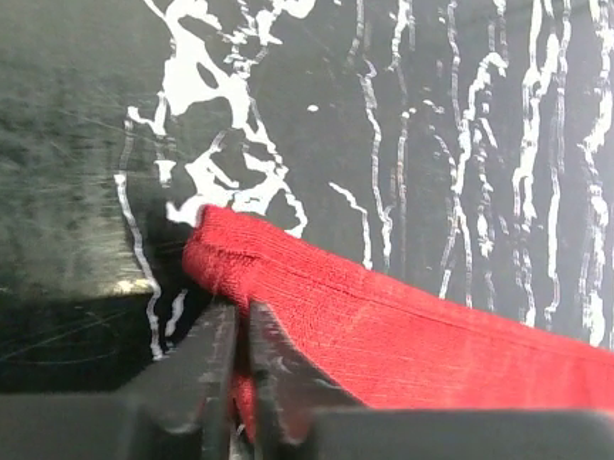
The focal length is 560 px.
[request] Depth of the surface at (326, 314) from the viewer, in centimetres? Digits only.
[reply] 18.1
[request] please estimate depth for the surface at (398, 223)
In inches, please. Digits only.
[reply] 8.6
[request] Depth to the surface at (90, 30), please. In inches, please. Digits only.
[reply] 4.8
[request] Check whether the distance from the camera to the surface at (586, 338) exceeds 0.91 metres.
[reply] nope
